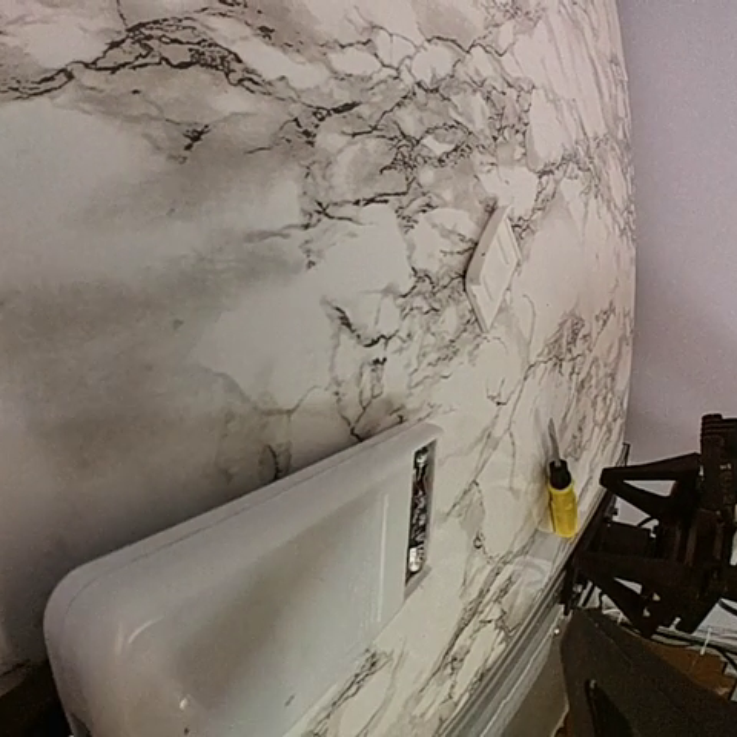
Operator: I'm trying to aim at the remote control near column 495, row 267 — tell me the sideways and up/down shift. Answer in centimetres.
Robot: 6cm to the right, 4cm up
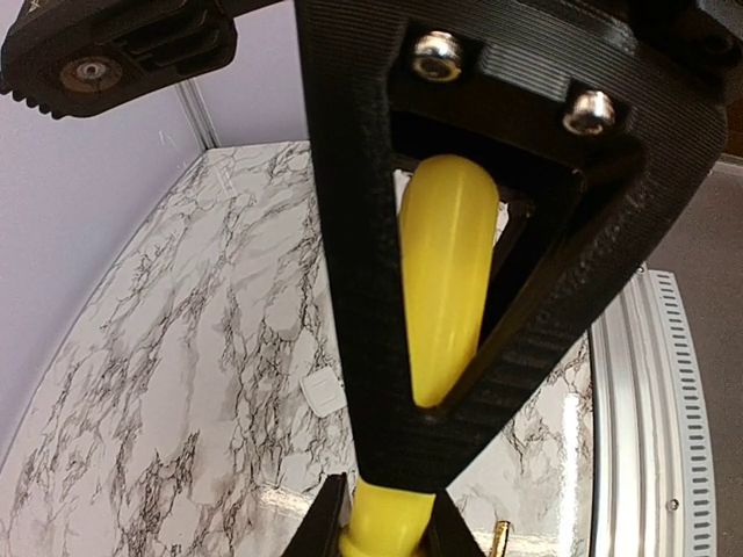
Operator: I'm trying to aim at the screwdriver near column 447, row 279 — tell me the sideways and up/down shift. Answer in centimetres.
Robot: 1cm to the right, 6cm up
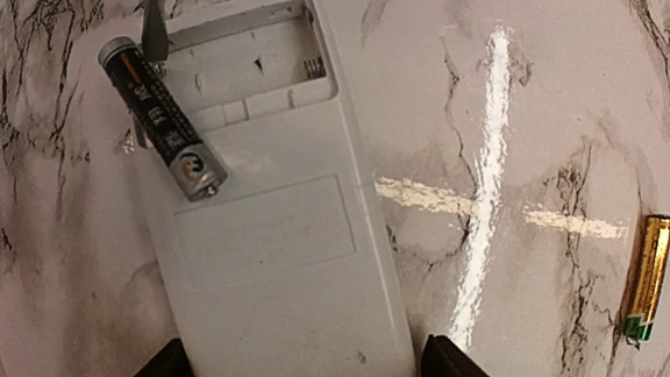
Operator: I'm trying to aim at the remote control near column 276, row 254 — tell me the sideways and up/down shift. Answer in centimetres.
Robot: 1cm to the left, 3cm up
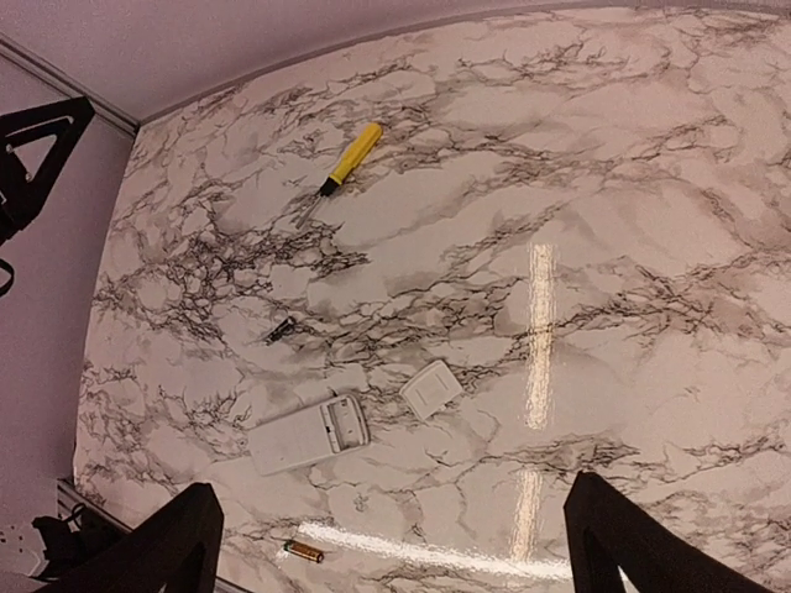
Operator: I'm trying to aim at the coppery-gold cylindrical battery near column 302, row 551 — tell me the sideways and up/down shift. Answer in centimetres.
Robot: 9cm to the left, 31cm down
